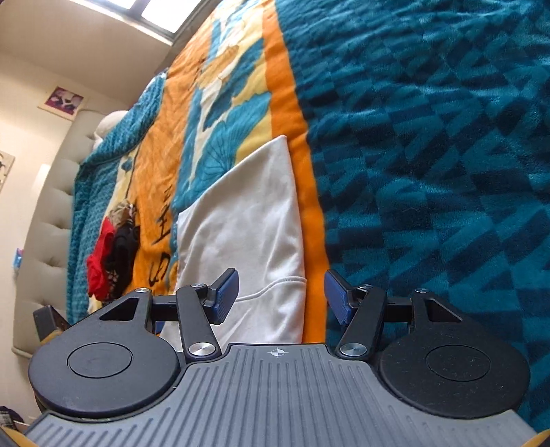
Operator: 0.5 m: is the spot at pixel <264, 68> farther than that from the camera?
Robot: No
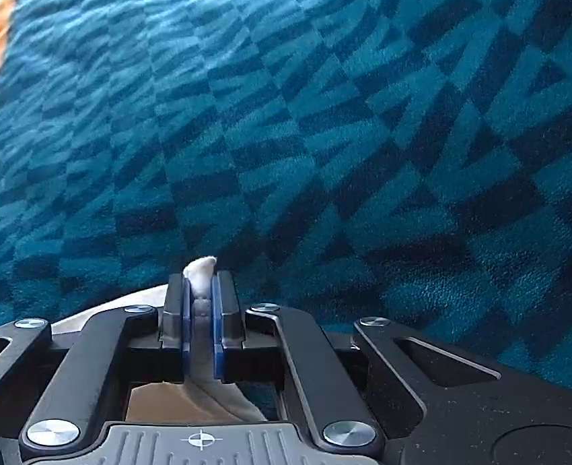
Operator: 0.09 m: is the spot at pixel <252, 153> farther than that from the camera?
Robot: Yes
